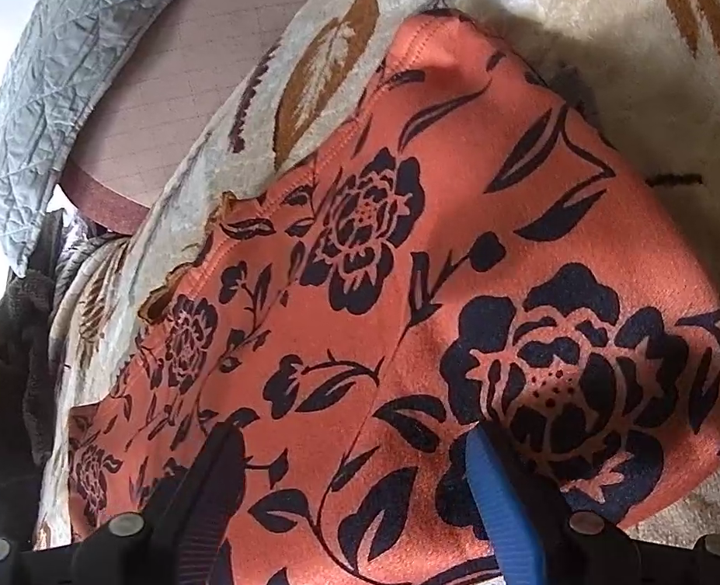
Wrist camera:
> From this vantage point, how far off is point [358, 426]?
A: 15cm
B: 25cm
A
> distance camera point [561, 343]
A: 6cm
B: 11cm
B
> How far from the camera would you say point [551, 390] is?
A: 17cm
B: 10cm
B
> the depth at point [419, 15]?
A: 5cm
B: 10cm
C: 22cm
C
